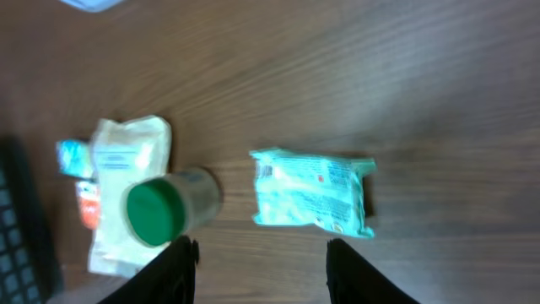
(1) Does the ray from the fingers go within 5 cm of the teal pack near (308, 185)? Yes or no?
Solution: no
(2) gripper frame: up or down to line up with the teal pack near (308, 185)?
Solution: down
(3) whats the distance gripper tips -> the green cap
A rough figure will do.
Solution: 20 cm
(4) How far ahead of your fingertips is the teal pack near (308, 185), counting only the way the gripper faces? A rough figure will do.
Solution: 15 cm
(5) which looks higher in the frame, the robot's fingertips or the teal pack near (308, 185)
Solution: the teal pack near (308, 185)
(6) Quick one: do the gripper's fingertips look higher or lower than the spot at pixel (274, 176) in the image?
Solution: lower
